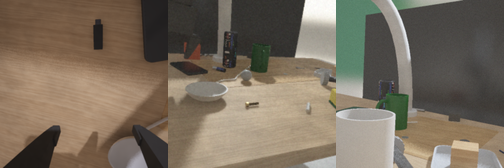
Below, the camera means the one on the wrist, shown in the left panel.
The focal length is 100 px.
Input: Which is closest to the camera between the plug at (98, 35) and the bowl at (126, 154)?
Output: The plug.
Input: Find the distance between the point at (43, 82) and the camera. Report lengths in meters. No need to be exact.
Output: 0.20 meters.
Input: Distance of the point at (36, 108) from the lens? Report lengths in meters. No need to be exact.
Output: 0.22 meters.
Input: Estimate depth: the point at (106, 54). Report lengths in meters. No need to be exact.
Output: 0.16 meters.
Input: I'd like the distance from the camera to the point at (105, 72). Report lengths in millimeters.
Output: 168 millimeters.
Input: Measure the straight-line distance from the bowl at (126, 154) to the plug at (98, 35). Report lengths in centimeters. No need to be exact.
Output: 23 centimeters.
